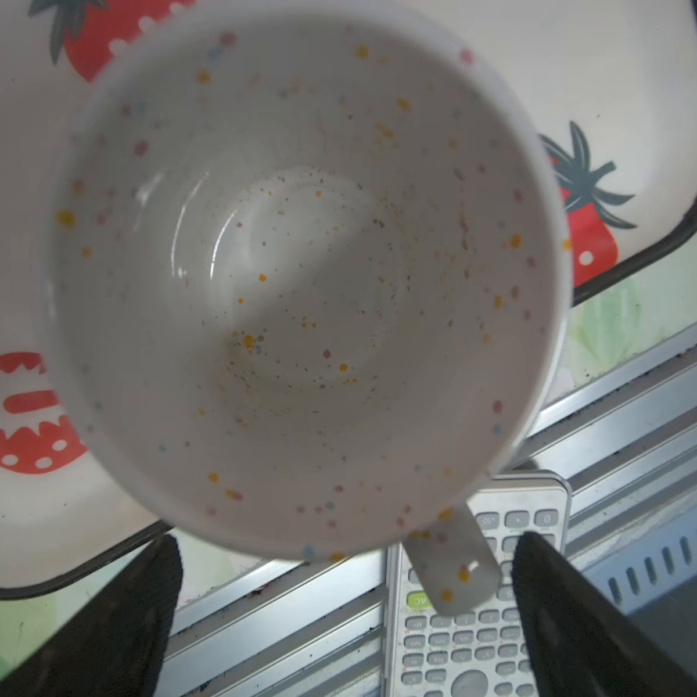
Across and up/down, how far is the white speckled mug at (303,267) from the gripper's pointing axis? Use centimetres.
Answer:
Left 1.6 cm; up 4.4 cm
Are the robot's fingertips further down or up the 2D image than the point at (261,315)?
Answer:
Down
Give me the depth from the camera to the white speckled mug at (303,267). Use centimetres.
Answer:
Around 14.6 cm
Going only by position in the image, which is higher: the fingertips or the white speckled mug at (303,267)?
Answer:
The white speckled mug at (303,267)
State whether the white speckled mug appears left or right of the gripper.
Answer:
Left
